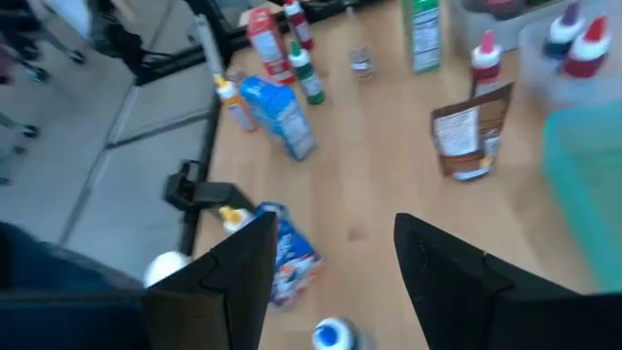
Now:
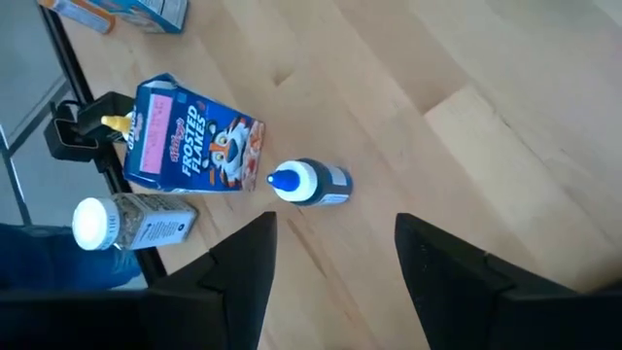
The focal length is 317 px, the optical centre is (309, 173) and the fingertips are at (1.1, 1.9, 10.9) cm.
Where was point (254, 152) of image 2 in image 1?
[307, 282]
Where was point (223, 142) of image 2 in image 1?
[289, 266]
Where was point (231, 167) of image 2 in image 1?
[285, 287]
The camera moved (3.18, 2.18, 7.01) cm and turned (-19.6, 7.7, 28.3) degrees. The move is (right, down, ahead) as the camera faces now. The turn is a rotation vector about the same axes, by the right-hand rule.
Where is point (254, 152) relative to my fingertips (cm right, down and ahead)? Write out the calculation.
In image 1: (307, 282)
Lens distortion: small
Corrected for the turn = (307, 282) rotated by (19.6, -7.7, -28.3) degrees = (290, 172)
Shift in x = 290 - 254 = 36 px
Pixels from centre = 290 - 309 = -19 px
Depth = (focal length * move right - pixels from centre * move ahead) / shift = (317 * 3.18 - (-19) * 7.01) / 36 = (1008.06 - (-133.19)) / 36 = 1141.25 / 36 = 31.7 cm
Right of the camera = (x - centre x) * depth / focal length = (254 - 309) * 31.7 / 317 = -5.5 cm
Down from the camera = (y - centre y) * depth / focal length = (152 - 173) * 31.7 / 317 = -2.1 cm
From the fingertips = (right, down, depth) - fingertips = (-5.5, -2.1, 31.7) - (1.1, 1.9, 10.9) = (-6.6, -4.0, 20.8) cm
Between the fingers? no
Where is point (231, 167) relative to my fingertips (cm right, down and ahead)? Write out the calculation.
In image 1: (285, 287)
Lens distortion: small
Corrected for the turn = (285, 287) rotated by (19.6, -7.7, -28.3) degrees = (274, 186)
Shift in x = 274 - 231 = 43 px
Pixels from centre = 274 - 309 = -35 px
Depth = (focal length * move right - pixels from centre * move ahead) / shift = (317 * 3.18 - (-35) * 7.01) / 43 = (1008.06 - (-245.35)) / 43 = 1253.41 / 43 = 29.1 cm
Right of the camera = (x - centre x) * depth / focal length = (231 - 309) * 29.1 / 317 = -7.2 cm
Down from the camera = (y - centre y) * depth / focal length = (167 - 173) * 29.1 / 317 = -0.6 cm
From the fingertips = (right, down, depth) - fingertips = (-7.2, -0.6, 29.1) - (1.1, 1.9, 10.9) = (-8.3, -2.5, 18.2) cm
Between the fingers? no
